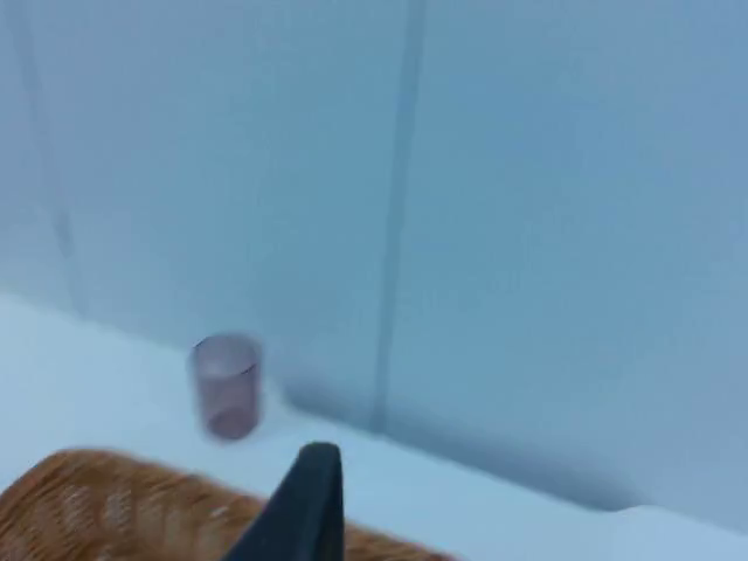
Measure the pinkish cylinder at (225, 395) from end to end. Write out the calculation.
Real span ≈ 11.2 cm
Opposite edges: (225, 333), (225, 440)
Span in pixels = 440 - 333 = 107 px
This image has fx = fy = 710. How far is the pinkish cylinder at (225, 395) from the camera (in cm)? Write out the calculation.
Distance from the camera = focal length * real span / span in pixels = 710 * 11.2 / 107 = 74.3 cm
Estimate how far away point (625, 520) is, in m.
0.71
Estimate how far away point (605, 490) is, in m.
0.74
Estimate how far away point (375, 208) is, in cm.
65.3
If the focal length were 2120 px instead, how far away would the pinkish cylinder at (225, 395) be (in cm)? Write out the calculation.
Distance from the camera = focal length * real span / span in pixels = 2120 * 11.2 / 107 = 221.9 cm
